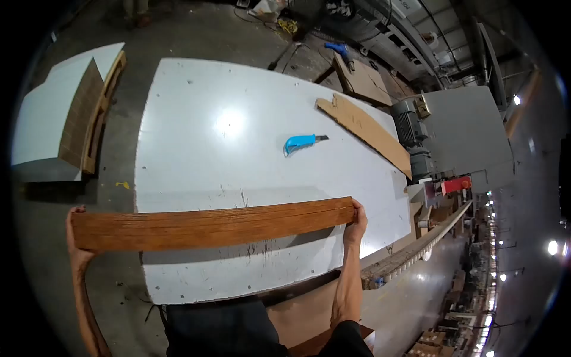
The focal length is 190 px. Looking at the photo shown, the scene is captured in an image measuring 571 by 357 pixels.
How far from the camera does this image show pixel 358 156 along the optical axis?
720mm

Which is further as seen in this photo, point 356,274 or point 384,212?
point 384,212

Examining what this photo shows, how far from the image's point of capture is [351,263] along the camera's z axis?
46.1 cm

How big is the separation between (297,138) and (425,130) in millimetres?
1048

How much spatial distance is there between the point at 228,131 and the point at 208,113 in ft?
0.26

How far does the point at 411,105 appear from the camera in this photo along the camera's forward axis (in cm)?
106.3

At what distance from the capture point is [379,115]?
890 millimetres

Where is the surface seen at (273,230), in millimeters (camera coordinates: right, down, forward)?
(-46, 113, 404)

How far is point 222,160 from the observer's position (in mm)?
437

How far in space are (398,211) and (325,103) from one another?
25.35 inches

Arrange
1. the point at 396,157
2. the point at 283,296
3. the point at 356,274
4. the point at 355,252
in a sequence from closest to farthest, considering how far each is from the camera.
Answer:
the point at 356,274
the point at 355,252
the point at 396,157
the point at 283,296

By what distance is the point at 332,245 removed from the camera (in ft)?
1.90

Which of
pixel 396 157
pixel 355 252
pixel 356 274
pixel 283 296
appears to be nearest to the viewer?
pixel 356 274

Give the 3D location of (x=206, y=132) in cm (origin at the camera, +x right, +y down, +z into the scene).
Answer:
(-22.8, -12.5, 43.8)

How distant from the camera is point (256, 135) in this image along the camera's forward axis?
0.51 meters

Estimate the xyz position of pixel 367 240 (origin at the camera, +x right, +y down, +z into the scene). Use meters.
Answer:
(0.298, 0.245, 0.673)

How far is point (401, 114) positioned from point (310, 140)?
89.8 centimetres

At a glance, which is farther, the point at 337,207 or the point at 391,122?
the point at 391,122

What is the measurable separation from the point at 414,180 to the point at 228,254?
1123mm

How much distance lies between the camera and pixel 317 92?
2.179 ft

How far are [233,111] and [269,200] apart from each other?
0.895 feet

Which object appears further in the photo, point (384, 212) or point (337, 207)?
point (384, 212)

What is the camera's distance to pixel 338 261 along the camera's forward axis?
0.58m
